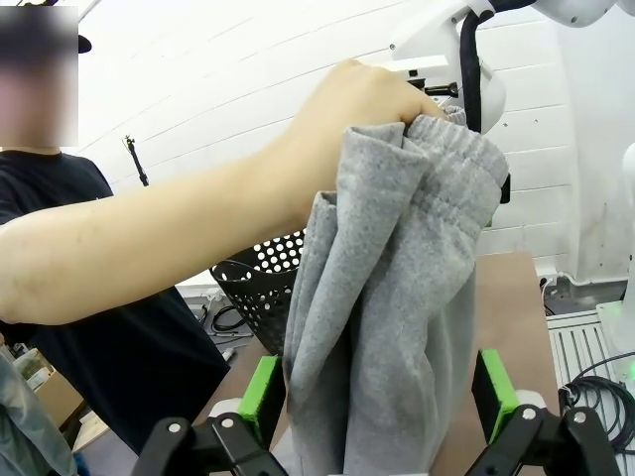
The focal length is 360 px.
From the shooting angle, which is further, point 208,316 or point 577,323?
point 208,316

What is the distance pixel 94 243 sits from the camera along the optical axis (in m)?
0.200

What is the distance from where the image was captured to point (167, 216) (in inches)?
7.89

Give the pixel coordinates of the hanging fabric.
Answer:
(397,298)

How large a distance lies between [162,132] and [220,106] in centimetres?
47.6

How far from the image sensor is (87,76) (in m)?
1.921

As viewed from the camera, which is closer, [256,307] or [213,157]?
[256,307]

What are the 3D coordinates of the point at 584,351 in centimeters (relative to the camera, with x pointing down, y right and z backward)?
(21.9, 54.0, -56.0)

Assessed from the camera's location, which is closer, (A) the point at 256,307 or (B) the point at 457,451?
(B) the point at 457,451

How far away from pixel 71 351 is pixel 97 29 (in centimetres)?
223.8

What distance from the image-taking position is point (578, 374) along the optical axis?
50.1 centimetres

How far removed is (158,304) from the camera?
0.601 metres

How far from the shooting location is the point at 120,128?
2066 mm

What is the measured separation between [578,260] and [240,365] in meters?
1.730

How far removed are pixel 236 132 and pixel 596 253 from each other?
2.004 m

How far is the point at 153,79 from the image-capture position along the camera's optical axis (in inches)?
70.85

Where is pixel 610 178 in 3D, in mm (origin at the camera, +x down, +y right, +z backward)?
(-299, 1370, -1261)

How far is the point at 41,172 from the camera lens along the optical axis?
0.437 m
